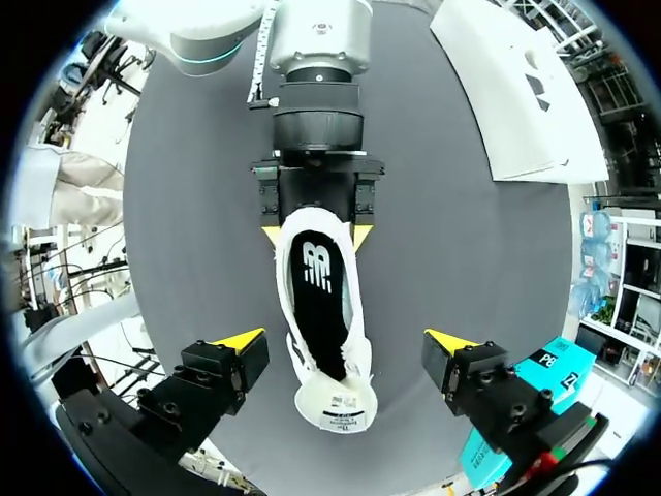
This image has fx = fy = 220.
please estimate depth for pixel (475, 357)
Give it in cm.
6.7 cm
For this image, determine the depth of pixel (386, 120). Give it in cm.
26.4 cm
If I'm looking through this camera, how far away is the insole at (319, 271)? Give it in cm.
24.0 cm
